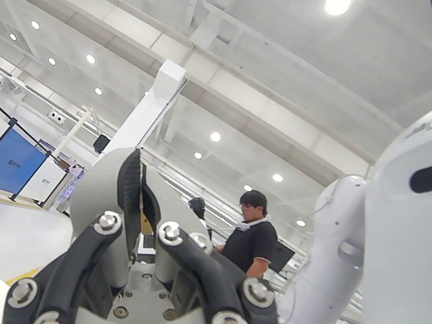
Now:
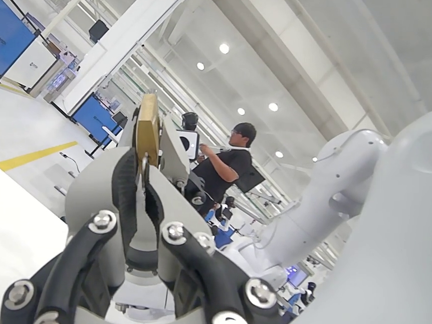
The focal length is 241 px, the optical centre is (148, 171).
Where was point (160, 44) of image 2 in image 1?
[157, 144]
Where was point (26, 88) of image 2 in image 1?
[39, 202]
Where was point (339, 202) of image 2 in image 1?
[352, 255]
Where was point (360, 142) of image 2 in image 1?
[347, 187]
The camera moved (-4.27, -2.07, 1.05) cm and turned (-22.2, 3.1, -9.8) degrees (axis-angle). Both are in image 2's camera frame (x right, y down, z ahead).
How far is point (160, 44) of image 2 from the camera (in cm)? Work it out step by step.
Same point in image 1: (157, 144)
Lens distortion: small
Without the rotation = (157, 144) rotated by (22.2, -3.1, 9.8) degrees = (158, 41)
Disparity in y = 41 - 44 = -3 px, too small to triangulate
Depth by eye ~ 589.7 cm
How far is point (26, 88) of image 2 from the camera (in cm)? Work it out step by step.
Same point in image 1: (39, 202)
Lens distortion: small
Without the rotation = (39, 202) rotated by (22.2, -3.1, 9.8) degrees = (22, 85)
Disparity in x = 22 - 26 = -4 px, too small to triangulate
Depth by eye ~ 489.8 cm
